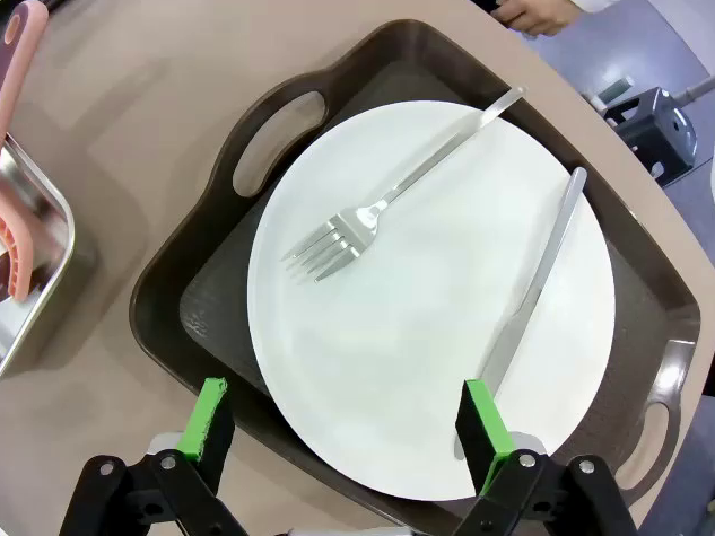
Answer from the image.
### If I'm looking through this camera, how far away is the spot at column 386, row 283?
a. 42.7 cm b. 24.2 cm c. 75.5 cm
b

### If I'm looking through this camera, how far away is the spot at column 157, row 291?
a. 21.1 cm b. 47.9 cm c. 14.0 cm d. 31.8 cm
a

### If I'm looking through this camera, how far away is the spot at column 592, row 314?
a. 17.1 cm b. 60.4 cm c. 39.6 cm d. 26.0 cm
d

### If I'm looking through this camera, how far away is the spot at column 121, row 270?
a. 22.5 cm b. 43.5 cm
a

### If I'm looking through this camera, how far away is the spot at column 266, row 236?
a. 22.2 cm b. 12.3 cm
a

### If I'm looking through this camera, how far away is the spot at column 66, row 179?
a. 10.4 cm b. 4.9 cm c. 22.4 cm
c

